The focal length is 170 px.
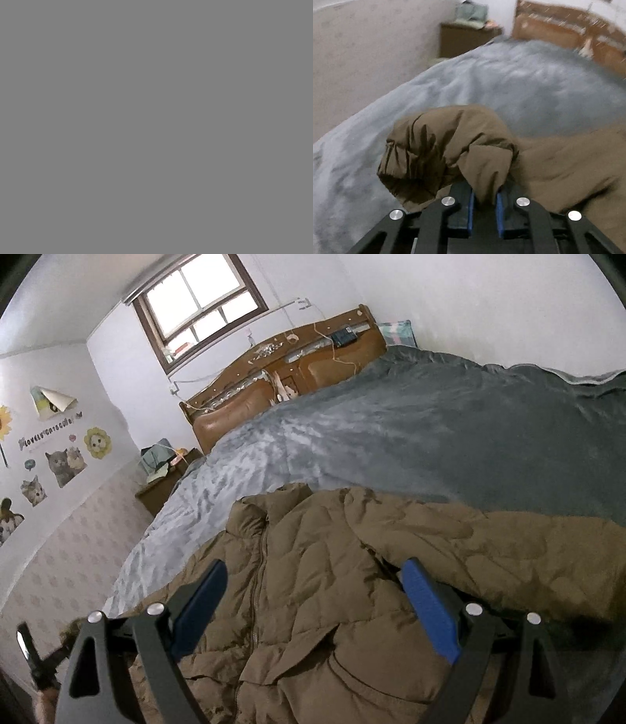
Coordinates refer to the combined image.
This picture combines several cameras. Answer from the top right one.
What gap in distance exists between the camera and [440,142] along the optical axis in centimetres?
11.4

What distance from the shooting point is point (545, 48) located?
123.3cm

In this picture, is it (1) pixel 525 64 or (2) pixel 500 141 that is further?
(1) pixel 525 64

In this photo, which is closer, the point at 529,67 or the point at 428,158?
the point at 428,158

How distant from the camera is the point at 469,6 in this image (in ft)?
5.447

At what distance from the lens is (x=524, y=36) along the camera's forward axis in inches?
61.39

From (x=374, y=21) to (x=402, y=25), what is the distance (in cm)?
34.1

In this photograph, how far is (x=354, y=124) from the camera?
1.062 feet

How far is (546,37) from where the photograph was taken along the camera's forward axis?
57.74 inches

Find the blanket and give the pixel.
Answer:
[349, 172]

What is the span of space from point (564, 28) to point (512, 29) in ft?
1.962

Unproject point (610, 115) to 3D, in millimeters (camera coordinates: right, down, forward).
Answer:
(619, -54, 539)

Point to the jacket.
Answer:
[608,181]

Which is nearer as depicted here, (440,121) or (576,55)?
(440,121)

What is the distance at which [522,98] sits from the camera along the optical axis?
1.647ft

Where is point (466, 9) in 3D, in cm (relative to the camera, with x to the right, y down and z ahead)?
(-6.6, -145.0, 167.8)

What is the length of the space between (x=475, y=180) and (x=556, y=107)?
506 millimetres

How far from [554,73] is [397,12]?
4.462 ft

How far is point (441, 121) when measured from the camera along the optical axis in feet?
0.386

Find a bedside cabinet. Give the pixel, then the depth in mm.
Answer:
(466, 36), 1578 mm
